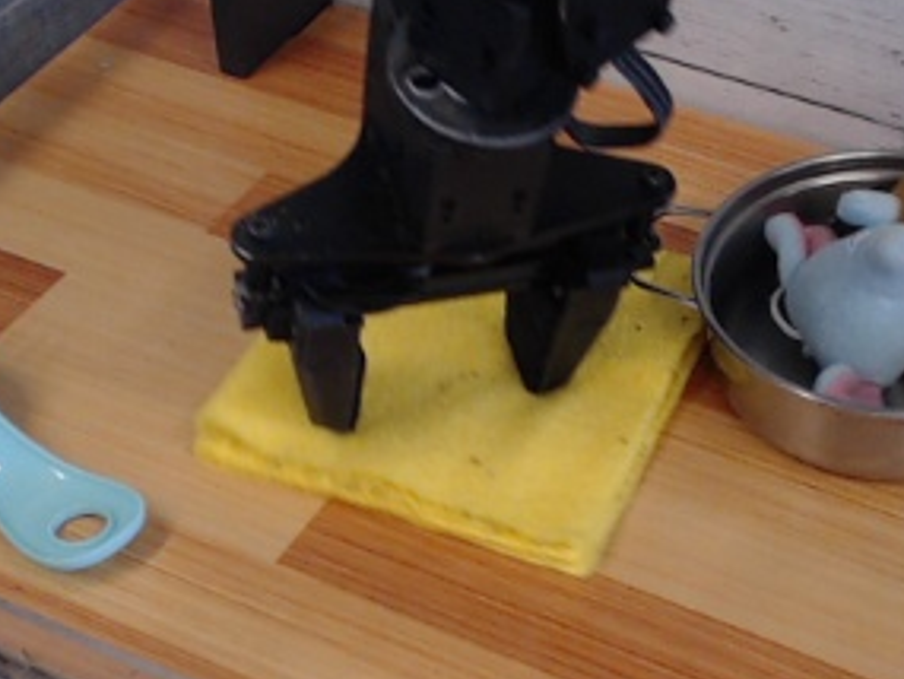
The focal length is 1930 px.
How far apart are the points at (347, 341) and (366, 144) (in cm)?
4.6
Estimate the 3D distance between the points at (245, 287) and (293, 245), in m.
0.02
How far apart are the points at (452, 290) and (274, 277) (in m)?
0.04
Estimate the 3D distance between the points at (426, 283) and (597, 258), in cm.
4.1
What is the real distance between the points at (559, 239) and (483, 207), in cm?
4.1
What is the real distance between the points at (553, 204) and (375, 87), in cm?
4.8
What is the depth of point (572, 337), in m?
0.47
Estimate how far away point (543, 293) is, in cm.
47.9
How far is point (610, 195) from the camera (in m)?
0.45
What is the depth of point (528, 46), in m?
0.38
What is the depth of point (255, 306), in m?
0.43
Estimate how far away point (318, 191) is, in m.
0.43
